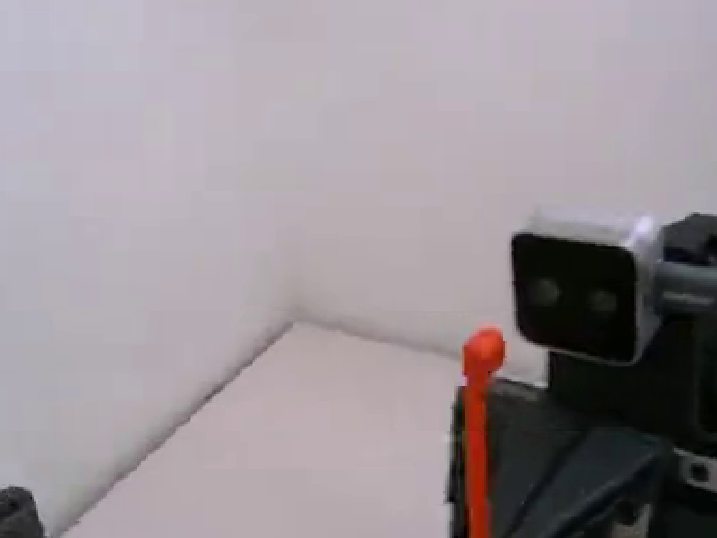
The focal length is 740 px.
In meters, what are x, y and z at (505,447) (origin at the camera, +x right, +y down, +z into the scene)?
(0.043, 0.052, 0.212)

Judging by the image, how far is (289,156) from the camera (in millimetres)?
1032

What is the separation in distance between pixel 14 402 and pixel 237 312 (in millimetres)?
372

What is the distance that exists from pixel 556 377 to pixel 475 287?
2.548 feet

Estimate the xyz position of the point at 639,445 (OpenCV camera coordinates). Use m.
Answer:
(0.079, 0.050, 0.203)

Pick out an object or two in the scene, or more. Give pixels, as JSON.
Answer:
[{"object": "tie", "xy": [481, 448]}]

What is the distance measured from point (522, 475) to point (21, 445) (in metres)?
0.560

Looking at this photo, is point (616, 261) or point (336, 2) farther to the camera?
point (336, 2)

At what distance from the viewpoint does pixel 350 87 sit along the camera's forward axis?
98.2cm

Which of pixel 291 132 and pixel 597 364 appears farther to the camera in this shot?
pixel 291 132

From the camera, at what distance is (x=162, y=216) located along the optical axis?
78.1 centimetres

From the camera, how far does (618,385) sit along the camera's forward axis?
228 mm

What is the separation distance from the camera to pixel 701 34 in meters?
0.814

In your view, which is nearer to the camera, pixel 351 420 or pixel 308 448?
pixel 308 448

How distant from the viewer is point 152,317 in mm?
797

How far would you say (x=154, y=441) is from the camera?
2.751ft

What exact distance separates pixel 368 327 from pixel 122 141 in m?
0.503

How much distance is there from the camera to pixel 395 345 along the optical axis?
107.2cm
